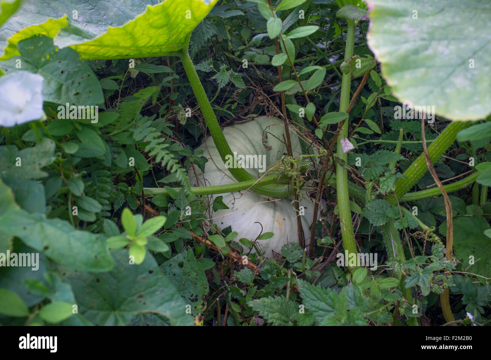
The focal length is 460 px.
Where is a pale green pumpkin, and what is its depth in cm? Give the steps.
Pixel: (252, 201)
Opposite edges: (237, 124), (276, 252)
Apparent size = sqrt((276 - 237)^2 + (252 - 124)^2) = 134 px
True size ≈ 30.7 cm
Depth = focal length * true size / apparent size = 460 * 30.7 / 134 = 105.4 cm
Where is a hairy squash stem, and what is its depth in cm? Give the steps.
Pixel: (343, 157)
Opposite edges: (345, 249), (348, 19)
Apparent size = sqrt((348 - 345)^2 + (249 - 19)^2) = 230 px
True size ≈ 44.3 cm
Depth = focal length * true size / apparent size = 460 * 44.3 / 230 = 88.6 cm
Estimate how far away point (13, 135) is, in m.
0.710
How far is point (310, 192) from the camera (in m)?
1.051
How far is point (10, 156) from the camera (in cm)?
60.2
